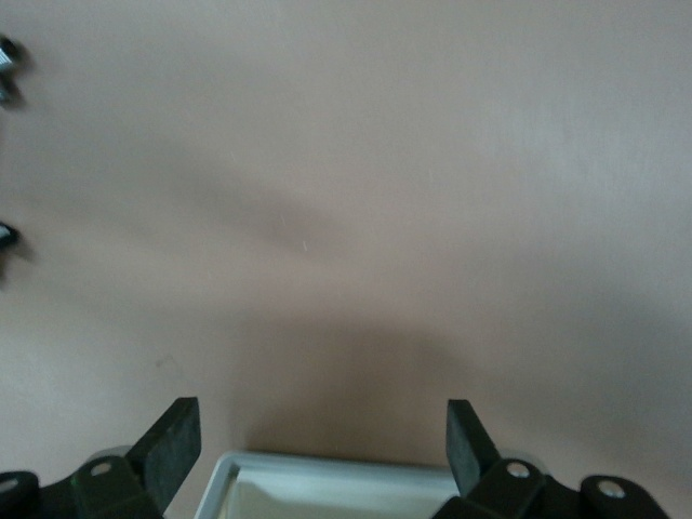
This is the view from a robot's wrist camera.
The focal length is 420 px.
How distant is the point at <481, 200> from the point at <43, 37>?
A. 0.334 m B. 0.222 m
A

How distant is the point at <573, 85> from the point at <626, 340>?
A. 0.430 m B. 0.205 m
B

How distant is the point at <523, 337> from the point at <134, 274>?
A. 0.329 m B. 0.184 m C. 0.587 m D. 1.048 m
A

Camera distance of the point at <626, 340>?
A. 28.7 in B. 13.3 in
B

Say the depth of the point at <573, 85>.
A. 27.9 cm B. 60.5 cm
A

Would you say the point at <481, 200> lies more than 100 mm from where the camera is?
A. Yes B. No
A

